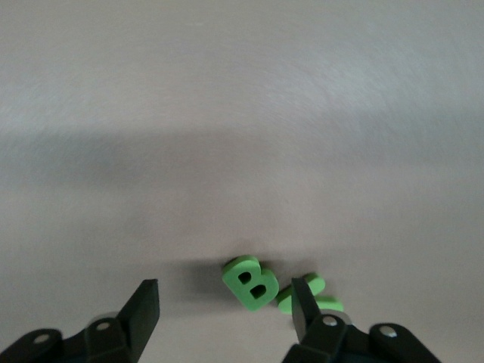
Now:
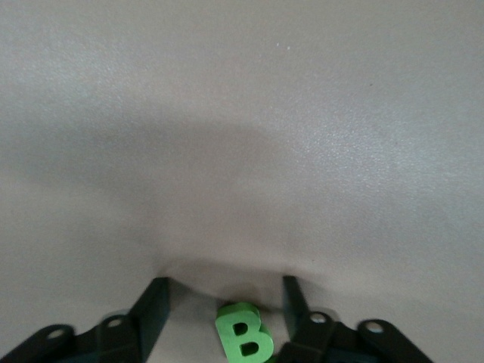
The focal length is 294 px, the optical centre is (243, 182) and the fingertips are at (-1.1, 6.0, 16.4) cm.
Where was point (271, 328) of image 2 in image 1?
[273, 268]
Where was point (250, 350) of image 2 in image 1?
[260, 292]
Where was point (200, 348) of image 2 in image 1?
[211, 298]
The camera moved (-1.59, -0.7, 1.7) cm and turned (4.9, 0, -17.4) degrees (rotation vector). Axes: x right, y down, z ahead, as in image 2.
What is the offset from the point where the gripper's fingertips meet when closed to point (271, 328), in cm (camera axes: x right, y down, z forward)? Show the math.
Same point in image 1: (273, 268)
Lens distortion: small
Corrected for the turn = (273, 268) rotated by (-4.9, 0, 17.4) degrees = (242, 301)
Disparity in x = 242 - 271 = -29 px
Pixels from centre = 242 - 243 = -1 px
Depth = (focal length * move right - pixels from centre * move ahead) / disparity = (294 * (-1.59) - (-1) * 1.7) / (-29) = (-467.46 - (-1.7)) / (-29) = -465.76 / (-29) = 16.1 cm
Right of the camera = (x - centre x) * depth / focal length = (271 - 243) * 16.1 / 294 = 1.5 cm
Down from the camera = (y - centre y) * depth / focal length = (328 - 182) * 16.1 / 294 = 8.0 cm
Offset = (right, down, depth) - fingertips = (1.5, 8.0, 16.1) - (-1.1, 6.0, 16.4) = (2.6, 2.0, -0.3) cm
If I closed now, would that point be between the fingertips? no
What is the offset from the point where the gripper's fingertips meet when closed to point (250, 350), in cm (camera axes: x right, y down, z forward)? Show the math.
Same point in image 1: (260, 292)
Lens distortion: small
Corrected for the turn = (260, 292) rotated by (-4.9, 0, 17.4) degrees = (222, 321)
Disparity in y = 321 - 350 = -29 px
Pixels from centre = 321 - 182 = 139 px
Depth = (focal length * move down - pixels from centre * move ahead) / disparity = (294 * (-0.7) - 139 * 1.7) / (-29) = (-205.8 - 236.3) / (-29) = -442.1 / (-29) = 15.2 cm
Right of the camera = (x - centre x) * depth / focal length = (250 - 243) * 15.2 / 294 = 0.4 cm
Down from the camera = (y - centre y) * depth / focal length = (350 - 182) * 15.2 / 294 = 8.7 cm
Offset = (right, down, depth) - fingertips = (0.4, 8.7, 15.2) - (-1.1, 6.0, 16.4) = (1.5, 2.7, -1.2) cm
If I closed now, would that point be between the fingertips? no
